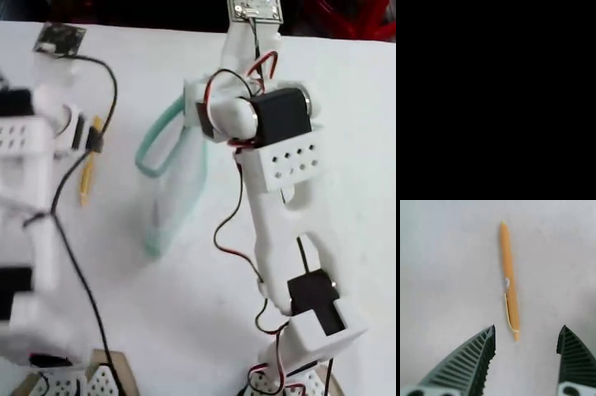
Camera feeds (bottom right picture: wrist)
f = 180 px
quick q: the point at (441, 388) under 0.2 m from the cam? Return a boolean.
true
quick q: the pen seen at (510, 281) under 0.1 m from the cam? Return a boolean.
false
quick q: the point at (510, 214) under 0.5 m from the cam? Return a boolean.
true
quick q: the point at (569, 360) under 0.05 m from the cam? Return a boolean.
false
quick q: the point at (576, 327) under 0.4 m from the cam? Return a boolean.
true
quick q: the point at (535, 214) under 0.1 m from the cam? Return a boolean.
false
